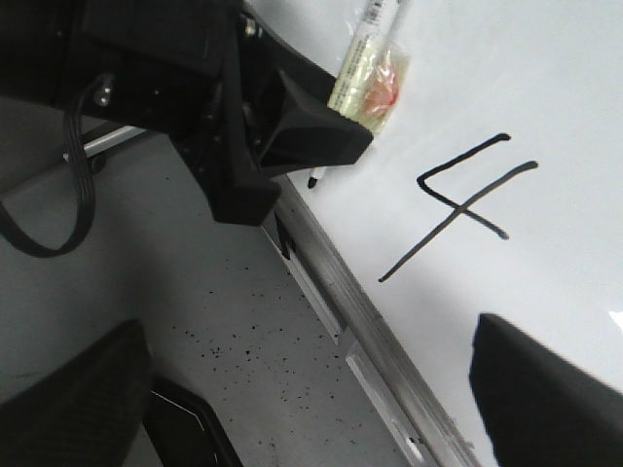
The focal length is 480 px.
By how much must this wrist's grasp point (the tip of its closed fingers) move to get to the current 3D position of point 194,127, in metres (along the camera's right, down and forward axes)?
(-0.050, -0.071, 0.077)

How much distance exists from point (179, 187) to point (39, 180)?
393mm

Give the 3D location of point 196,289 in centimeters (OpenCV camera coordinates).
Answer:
(-29.2, 16.2, 116.9)

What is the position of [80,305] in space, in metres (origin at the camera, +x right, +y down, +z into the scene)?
(-0.574, 0.202, 1.174)

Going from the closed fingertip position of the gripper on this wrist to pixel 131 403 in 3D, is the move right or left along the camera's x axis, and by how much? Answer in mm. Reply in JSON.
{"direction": "left", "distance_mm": 39}

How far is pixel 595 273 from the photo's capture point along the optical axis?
0.21m

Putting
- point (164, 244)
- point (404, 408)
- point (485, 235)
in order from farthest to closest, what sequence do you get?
1. point (164, 244)
2. point (404, 408)
3. point (485, 235)

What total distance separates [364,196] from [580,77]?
4.60 inches

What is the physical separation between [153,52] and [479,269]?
6.89 inches

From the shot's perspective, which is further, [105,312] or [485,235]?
[105,312]

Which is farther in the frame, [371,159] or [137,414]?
[371,159]

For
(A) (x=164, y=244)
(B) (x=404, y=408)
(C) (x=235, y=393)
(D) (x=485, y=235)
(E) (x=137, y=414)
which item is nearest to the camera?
(E) (x=137, y=414)

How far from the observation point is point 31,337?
45.19 inches

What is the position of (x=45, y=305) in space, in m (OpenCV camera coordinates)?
(-0.659, 0.201, 1.174)

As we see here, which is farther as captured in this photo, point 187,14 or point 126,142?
point 126,142

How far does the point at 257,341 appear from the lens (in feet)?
3.64

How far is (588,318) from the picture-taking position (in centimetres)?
21.2

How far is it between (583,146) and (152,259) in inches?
44.42

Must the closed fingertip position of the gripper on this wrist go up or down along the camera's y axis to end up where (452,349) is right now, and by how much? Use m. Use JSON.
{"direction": "down", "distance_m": 0.034}

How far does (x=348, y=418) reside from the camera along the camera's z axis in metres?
1.03

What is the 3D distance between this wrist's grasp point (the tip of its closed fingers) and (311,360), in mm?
1004

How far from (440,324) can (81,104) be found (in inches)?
7.64

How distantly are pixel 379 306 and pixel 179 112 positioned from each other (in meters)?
0.15

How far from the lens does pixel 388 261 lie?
0.866 ft

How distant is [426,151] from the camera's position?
0.813ft

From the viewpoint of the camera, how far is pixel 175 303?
1163 millimetres

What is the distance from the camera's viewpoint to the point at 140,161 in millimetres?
1285
